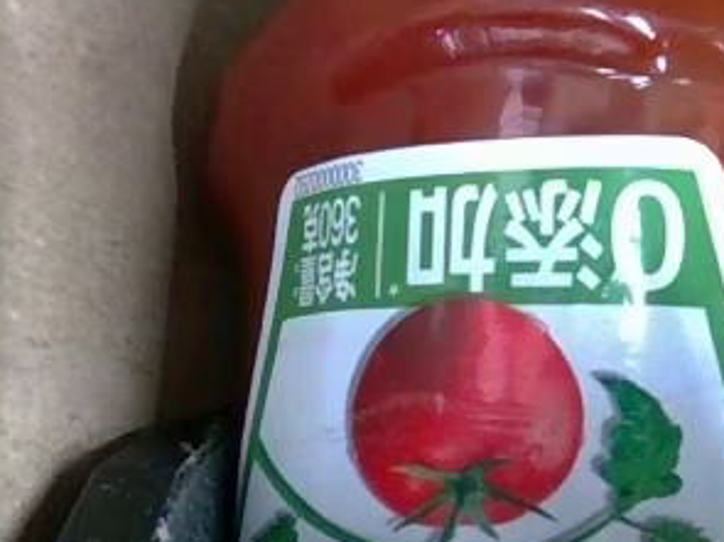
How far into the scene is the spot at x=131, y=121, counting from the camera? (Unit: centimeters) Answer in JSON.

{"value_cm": 10}

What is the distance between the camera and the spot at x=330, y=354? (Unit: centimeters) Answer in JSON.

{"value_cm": 7}

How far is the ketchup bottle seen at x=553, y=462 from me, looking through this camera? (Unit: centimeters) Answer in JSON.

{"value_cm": 7}

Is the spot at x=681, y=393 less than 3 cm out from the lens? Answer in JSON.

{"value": false}

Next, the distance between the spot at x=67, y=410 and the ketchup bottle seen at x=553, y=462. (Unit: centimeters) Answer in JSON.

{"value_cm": 4}

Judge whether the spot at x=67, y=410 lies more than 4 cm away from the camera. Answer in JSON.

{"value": true}

